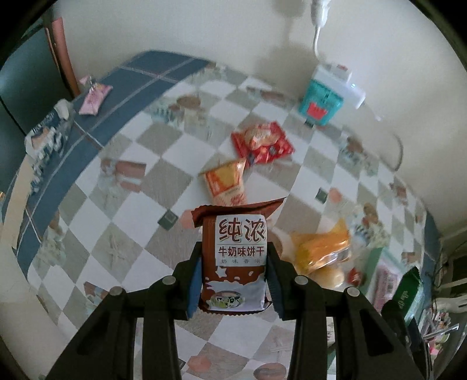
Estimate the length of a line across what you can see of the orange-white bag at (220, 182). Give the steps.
Real span ≈ 4.8 cm
Edge pixels: (206, 182), (243, 182)
Span in the image = 243 − 206 = 37 px
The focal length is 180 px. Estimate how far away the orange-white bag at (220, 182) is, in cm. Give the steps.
Depth = focal length × real span ÷ span in the image = 180 × 4.8 ÷ 37 = 23.4 cm
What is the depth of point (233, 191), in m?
0.21
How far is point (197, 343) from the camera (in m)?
0.17
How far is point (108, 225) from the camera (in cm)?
20.8
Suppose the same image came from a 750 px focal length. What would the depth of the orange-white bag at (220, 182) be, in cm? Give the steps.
Depth = focal length × real span ÷ span in the image = 750 × 4.8 ÷ 37 = 97.3 cm
